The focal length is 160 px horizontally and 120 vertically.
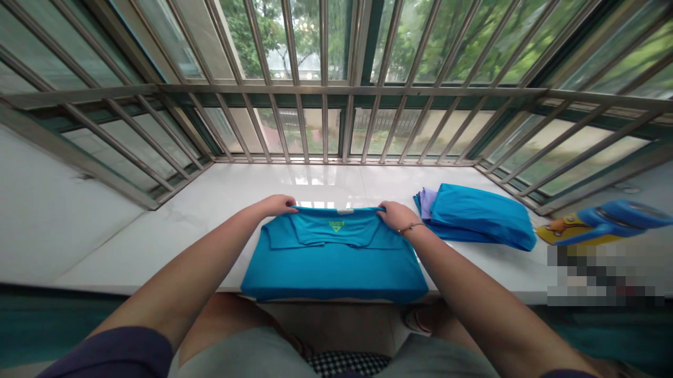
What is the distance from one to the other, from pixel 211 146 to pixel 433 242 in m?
1.077

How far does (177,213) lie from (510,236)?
3.497ft

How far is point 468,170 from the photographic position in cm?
88.7

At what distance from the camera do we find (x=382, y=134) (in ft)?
16.639

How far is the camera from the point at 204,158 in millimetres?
881

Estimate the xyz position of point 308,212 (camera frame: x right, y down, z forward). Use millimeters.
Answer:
(-77, 126, 542)

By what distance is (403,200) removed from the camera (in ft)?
3.353

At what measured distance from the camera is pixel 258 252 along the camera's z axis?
0.464 metres

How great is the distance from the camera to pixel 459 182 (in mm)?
879

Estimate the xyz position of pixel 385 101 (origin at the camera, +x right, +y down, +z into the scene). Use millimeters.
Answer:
(209, -424, 634)

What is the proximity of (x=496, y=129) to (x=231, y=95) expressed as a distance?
3.952 ft

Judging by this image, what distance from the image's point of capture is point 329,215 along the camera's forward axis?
535mm

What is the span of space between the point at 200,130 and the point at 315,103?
573 mm

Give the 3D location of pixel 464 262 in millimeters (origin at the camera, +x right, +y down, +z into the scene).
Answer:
(248, 193, 303)

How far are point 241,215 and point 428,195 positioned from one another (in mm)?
601

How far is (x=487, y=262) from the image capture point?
0.477 metres

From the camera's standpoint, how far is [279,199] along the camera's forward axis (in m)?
0.471
